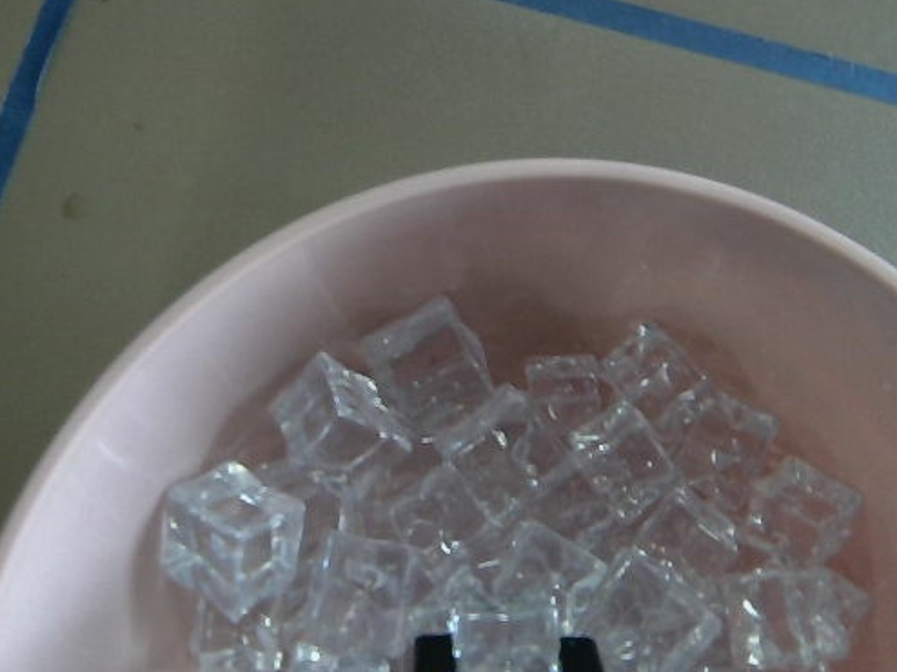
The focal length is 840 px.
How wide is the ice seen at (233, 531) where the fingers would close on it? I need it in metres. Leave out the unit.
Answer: 0.033
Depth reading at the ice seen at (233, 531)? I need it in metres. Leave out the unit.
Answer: 0.189
